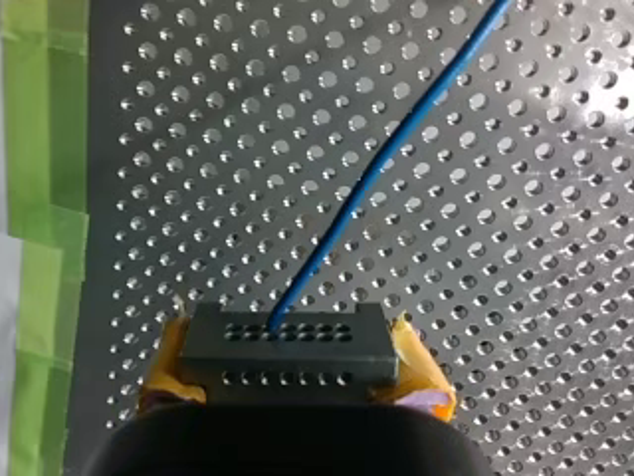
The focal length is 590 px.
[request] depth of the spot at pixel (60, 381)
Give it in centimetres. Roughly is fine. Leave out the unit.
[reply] 40
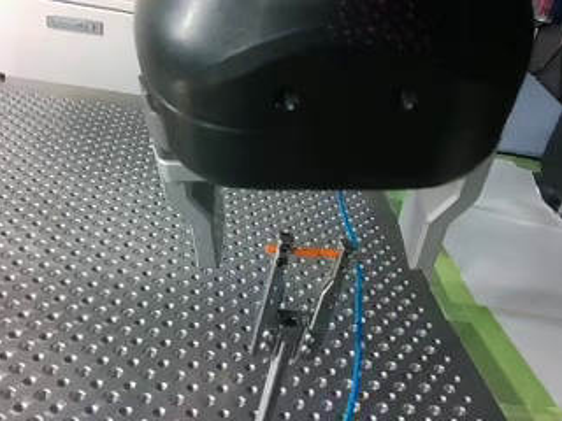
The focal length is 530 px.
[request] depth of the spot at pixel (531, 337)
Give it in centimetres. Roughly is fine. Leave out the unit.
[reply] 48
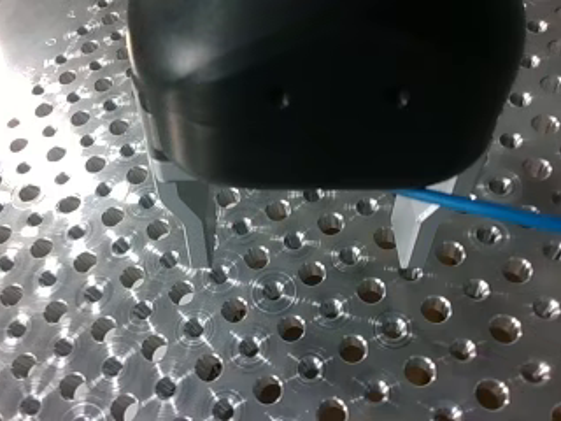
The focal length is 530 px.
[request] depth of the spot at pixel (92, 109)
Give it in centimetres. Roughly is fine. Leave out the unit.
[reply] 23
